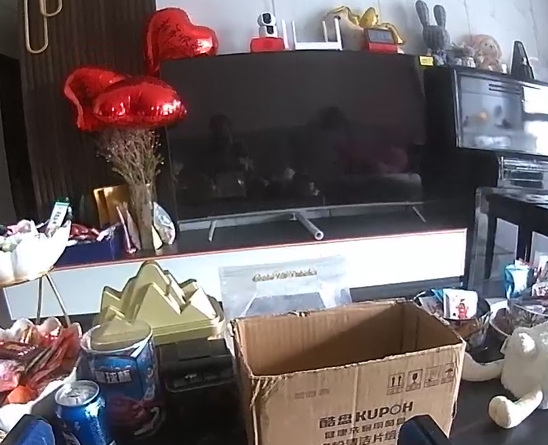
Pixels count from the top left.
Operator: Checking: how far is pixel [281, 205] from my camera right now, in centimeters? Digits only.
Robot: 181.7
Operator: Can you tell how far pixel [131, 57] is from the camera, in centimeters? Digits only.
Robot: 167.8
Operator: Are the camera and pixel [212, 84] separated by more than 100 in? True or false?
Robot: false
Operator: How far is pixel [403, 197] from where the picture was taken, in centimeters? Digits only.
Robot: 189.1
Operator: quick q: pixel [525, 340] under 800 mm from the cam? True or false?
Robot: true
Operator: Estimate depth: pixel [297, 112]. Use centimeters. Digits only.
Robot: 174.1
